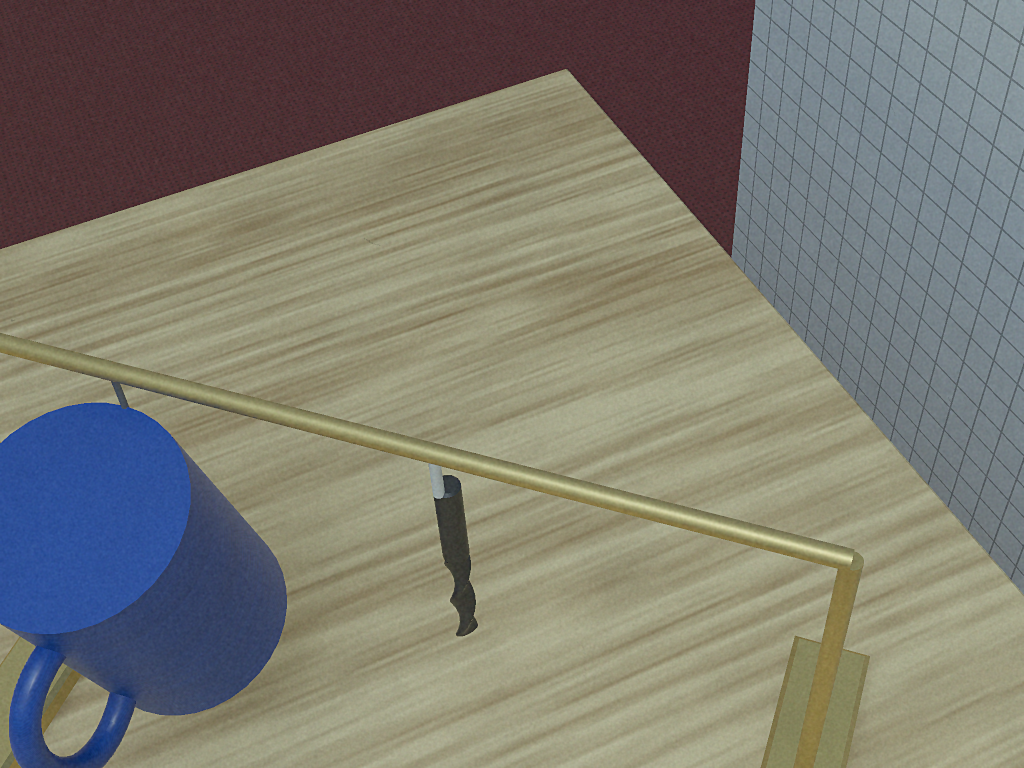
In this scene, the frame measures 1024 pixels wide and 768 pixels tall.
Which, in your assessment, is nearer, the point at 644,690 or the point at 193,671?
the point at 193,671

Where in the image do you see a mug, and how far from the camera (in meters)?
(126, 575), 0.411 meters

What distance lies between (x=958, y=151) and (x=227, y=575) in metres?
0.479

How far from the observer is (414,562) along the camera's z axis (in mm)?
589

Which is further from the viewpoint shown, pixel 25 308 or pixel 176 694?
pixel 25 308

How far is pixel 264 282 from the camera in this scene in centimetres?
71.3

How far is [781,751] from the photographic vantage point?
50.8 cm

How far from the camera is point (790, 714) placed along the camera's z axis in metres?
0.518

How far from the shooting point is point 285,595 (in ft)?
1.670

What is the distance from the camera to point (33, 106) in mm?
2439

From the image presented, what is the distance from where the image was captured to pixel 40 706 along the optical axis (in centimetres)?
42.3

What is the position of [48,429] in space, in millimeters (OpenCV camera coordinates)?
(-150, 15, 439)

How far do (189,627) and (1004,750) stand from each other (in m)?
0.309

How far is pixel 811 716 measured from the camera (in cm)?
42.4

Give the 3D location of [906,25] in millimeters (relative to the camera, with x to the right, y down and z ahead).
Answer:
(215, -195, 736)

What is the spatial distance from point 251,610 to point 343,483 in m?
0.151

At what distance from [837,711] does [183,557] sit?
10.14 inches

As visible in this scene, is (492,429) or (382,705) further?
(492,429)
